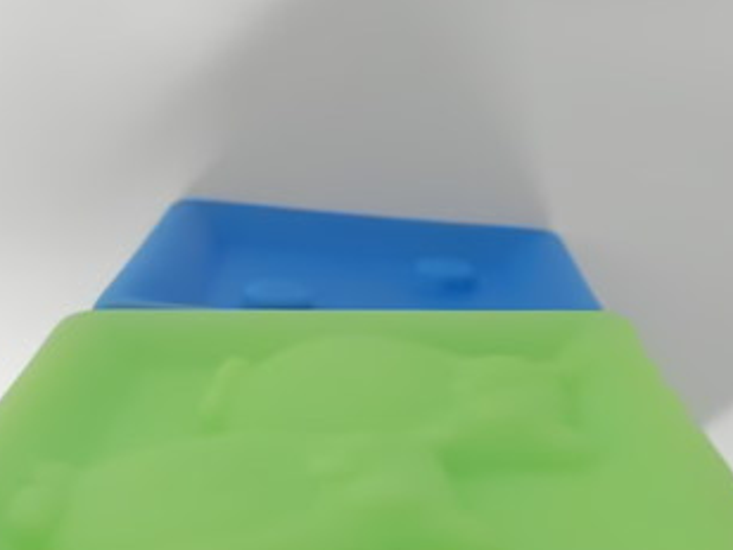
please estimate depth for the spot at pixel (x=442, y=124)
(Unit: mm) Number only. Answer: 160
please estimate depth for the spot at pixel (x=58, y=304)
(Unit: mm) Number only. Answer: 167
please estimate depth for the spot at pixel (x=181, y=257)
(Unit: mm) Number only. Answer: 138
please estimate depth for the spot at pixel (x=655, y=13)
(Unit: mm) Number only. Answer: 157
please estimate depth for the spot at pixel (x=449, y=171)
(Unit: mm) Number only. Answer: 162
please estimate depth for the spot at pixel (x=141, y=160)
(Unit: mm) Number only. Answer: 162
